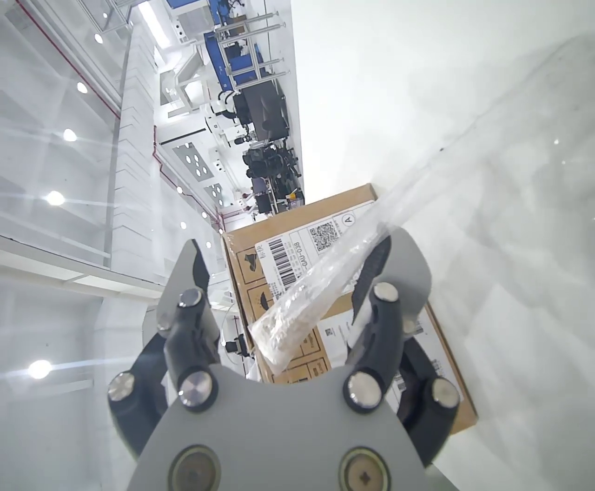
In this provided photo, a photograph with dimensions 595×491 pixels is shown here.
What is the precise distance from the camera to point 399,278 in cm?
8.2

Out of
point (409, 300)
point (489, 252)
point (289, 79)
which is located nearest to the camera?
point (409, 300)

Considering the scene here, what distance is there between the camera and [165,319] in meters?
0.081

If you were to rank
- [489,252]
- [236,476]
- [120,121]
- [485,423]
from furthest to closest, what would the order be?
[120,121] → [485,423] → [489,252] → [236,476]

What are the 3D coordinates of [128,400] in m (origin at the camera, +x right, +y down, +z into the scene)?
(-0.048, 0.050, 0.062)

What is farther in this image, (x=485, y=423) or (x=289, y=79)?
(x=289, y=79)

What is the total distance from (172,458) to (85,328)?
17.388 feet

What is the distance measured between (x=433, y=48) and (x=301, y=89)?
0.294m

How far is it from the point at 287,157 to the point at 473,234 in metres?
4.306

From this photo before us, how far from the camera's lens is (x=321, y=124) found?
1.061 feet

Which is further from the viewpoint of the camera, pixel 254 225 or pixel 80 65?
pixel 80 65

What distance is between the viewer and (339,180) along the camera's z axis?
1.093 feet

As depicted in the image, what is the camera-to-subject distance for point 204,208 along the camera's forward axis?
684.6 cm

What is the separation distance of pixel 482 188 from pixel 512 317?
74mm

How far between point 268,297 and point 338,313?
0.065 m

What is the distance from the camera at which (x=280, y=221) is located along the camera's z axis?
0.741 feet

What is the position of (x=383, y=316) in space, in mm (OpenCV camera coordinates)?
(31, 27, 73)

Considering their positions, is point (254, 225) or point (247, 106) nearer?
point (254, 225)

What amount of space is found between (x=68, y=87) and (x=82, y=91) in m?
0.274

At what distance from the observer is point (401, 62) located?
128 mm

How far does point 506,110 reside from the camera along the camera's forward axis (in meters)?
0.081

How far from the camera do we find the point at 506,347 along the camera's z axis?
12.1 cm

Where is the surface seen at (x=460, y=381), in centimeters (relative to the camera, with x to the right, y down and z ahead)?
(14.5, 12.3, 17.4)
